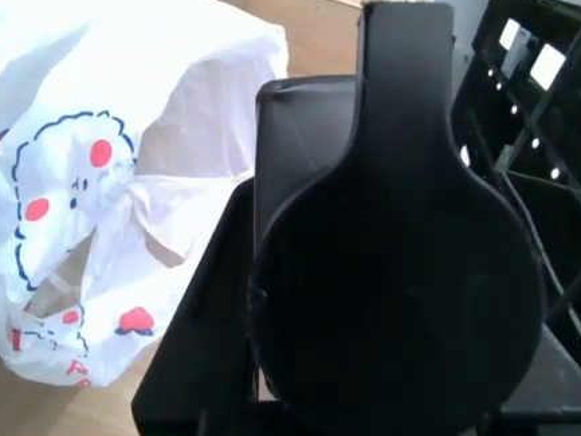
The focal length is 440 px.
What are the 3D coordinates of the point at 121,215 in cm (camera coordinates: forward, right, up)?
(38.9, -14.9, 0.2)

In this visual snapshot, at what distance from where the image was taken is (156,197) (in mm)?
420

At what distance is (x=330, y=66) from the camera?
2.306 ft

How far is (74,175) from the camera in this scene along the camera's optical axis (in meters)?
0.229

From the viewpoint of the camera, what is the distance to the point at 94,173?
0.230 metres

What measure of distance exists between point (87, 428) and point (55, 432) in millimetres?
31

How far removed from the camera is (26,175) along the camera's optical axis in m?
0.229

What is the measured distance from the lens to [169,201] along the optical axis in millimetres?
429

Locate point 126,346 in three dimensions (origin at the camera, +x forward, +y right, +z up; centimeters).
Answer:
(31.1, -11.5, -9.1)

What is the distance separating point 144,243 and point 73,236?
0.572ft

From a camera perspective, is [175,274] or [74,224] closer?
[74,224]

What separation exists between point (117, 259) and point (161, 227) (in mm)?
59

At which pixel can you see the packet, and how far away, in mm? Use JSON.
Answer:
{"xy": [81, 183], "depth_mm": 229}

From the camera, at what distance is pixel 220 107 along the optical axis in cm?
41.9

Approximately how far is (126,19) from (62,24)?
33mm

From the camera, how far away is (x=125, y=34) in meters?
0.238

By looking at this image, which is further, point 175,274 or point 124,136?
point 175,274

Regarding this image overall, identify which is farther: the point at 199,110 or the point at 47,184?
the point at 199,110
